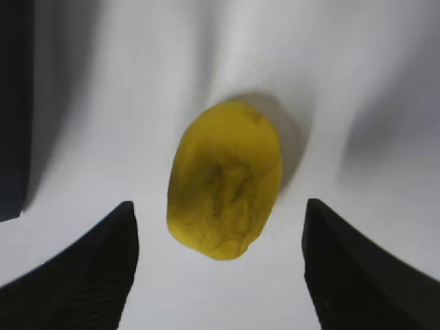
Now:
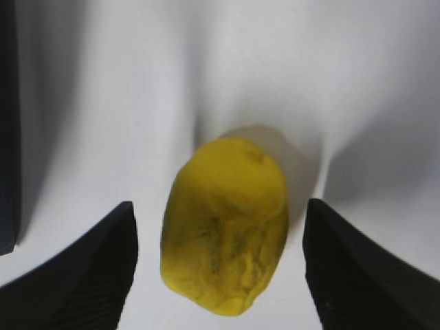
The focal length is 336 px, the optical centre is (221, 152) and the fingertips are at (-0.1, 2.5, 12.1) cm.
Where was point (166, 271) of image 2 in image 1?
[173, 218]
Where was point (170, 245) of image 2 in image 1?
[177, 192]
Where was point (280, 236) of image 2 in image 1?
[273, 185]
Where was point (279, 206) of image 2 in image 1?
[274, 159]
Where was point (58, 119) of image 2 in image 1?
[71, 87]
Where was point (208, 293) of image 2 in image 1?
[209, 235]
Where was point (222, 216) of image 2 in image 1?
[224, 165]
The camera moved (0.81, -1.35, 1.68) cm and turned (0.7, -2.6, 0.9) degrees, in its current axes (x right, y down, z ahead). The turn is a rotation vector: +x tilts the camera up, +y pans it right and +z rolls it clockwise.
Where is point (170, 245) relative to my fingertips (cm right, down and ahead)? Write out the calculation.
Match in image 1: (177, 192)
Lens distortion: small
Corrected for the turn = (177, 192) rotated by (-0.7, 2.6, -0.9) degrees = (193, 197)
Shift in y = 197 - 245 = -48 px
Pixels from centre = 197 - 152 = 45 px
Depth = (focal length × move down - pixels from centre × move ahead) / shift = (336 × (-1.35) - 45 × 1.68) / (-48) = (-453.6 - 75.6) / (-48) = -529.2 / (-48) = 11.0 cm
Right of the camera = (x - centre x) × depth / focal length = (170 - 221) × 11.0 / 336 = -1.7 cm
Down from the camera = (y - centre y) × depth / focal length = (245 - 152) × 11.0 / 336 = 3.0 cm
From the fingertips = (right, down, depth) - fingertips = (-1.7, 3.0, 11.0) - (-0.1, 2.5, 12.1) = (-1.6, 0.5, -1.1) cm
Between the fingers? yes
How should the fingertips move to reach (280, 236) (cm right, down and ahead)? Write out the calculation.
Match in image 1: (273, 185)
Lens distortion: small
Corrected for the turn = (273, 185) rotated by (-0.7, 2.6, -0.9) degrees = (289, 188)
Shift in y = 188 - 236 = -48 px
Pixels from centre = 188 - 152 = 36 px
Depth = (focal length × move down - pixels from centre × move ahead) / shift = (336 × (-1.35) - 36 × 1.68) / (-48) = (-453.6 - 60.48) / (-48) = -514.08 / (-48) = 10.7 cm
Right of the camera = (x - centre x) × depth / focal length = (280 - 221) × 10.7 / 336 = 1.9 cm
Down from the camera = (y - centre y) × depth / focal length = (236 - 152) × 10.7 / 336 = 2.7 cm
From the fingertips = (right, down, depth) - fingertips = (1.9, 2.7, 10.7) - (-0.1, 2.5, 12.1) = (2.0, 0.2, -1.4) cm
Between the fingers? yes
